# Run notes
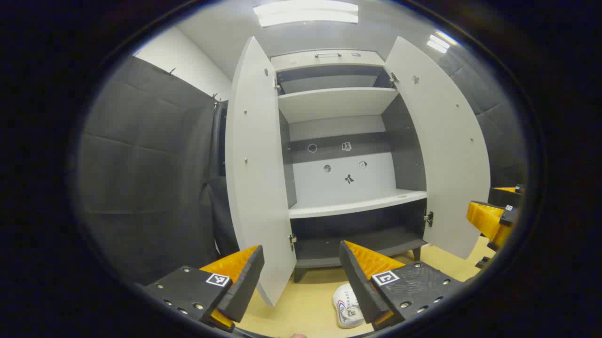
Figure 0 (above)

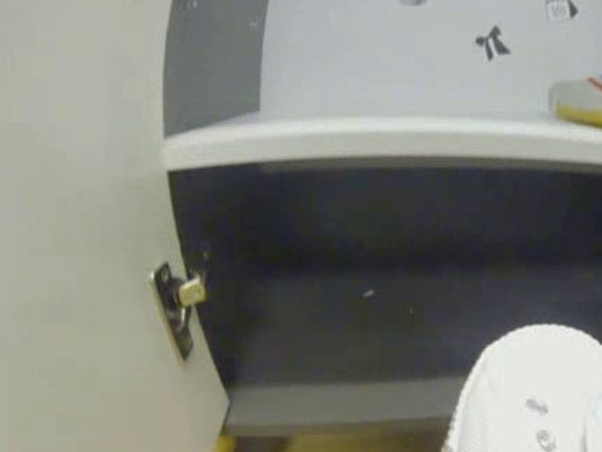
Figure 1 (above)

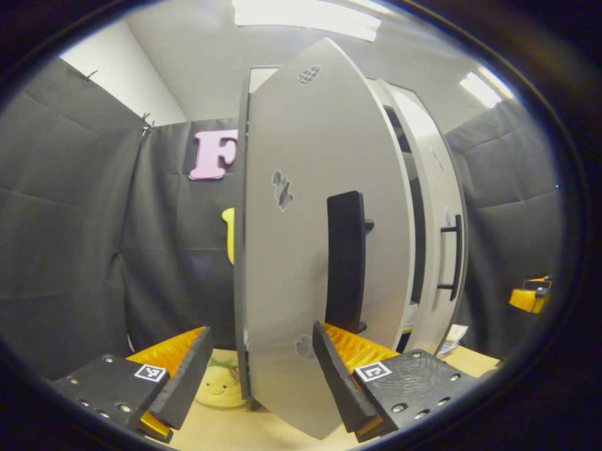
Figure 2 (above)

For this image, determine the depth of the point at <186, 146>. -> Relative to the camera, the point at <186, 146> sits at a depth of 36.5 inches.
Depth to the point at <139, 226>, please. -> The picture puts the point at <139, 226> at a depth of 30.1 inches.
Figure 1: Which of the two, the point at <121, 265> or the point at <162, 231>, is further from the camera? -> Out of the point at <121, 265> and the point at <162, 231>, the one further from the camera is the point at <162, 231>.
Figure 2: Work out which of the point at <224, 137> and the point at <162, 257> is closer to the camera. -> Comparing the point at <224, 137> with the point at <162, 257>, the nearer to the camera is the point at <162, 257>.
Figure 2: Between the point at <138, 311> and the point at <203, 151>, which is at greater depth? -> Of the two, the point at <138, 311> and the point at <203, 151>, the farther is the point at <203, 151>.
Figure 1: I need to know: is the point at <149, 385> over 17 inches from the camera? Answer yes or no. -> no
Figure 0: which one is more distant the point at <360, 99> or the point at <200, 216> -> From the camera's viewpoint, the farther of the point at <360, 99> and the point at <200, 216> is the point at <200, 216>.
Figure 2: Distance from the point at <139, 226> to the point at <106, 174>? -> The Euclidean distance from the point at <106, 174> to the point at <139, 226> measures 14.2 inches.
